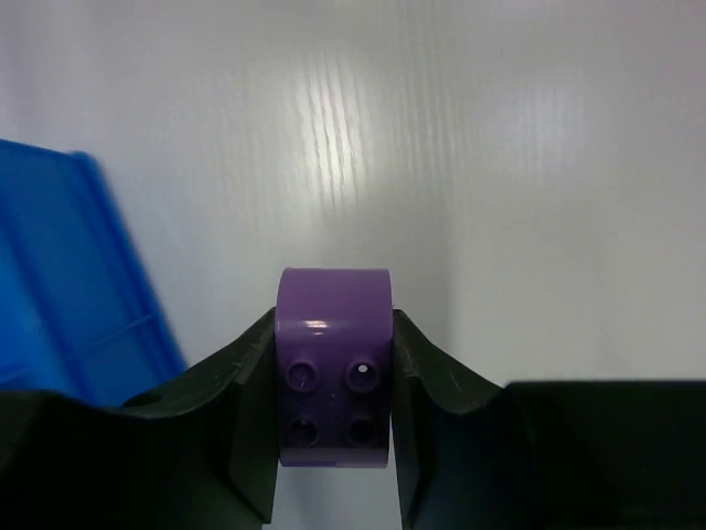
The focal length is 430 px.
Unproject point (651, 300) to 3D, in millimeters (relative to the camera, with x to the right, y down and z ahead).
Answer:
(155, 19, 226)

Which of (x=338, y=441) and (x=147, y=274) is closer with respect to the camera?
(x=338, y=441)

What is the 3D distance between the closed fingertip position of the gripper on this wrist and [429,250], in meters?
0.089

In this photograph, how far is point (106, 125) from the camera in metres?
0.215

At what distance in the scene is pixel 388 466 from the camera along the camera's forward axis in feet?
0.776

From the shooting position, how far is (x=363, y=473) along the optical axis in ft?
0.777

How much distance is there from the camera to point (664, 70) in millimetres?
212

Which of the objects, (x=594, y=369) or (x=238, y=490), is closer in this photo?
(x=238, y=490)

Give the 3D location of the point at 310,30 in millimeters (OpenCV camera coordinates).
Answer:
(-23, -115, 210)

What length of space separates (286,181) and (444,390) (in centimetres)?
16.3

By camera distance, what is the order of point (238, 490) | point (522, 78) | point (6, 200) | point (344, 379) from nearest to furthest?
point (238, 490), point (344, 379), point (6, 200), point (522, 78)

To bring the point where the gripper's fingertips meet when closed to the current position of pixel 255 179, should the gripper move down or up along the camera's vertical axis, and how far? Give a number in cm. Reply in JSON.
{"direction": "up", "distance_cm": 6.2}

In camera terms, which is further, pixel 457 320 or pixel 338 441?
pixel 457 320

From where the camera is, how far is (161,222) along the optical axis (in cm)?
22.1

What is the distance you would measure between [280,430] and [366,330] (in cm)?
3.6

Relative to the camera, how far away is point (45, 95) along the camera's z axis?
21.3 cm

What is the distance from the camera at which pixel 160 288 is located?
0.224 m

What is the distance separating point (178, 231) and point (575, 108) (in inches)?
8.27

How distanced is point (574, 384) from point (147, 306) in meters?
0.215

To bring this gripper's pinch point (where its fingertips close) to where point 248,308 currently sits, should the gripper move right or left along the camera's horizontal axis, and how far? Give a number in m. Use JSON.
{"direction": "left", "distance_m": 0.050}

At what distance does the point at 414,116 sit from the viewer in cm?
21.5

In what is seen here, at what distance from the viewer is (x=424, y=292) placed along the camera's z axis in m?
0.225

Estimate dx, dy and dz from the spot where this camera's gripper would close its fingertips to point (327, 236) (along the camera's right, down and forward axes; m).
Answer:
(-0.009, -0.033, 0.072)

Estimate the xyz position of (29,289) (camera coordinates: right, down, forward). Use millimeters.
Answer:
(-114, 8, 149)

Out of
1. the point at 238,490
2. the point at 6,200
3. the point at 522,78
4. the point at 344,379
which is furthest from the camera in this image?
the point at 522,78

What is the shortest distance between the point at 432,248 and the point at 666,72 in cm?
14.5

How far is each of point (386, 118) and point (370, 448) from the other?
15.7 cm
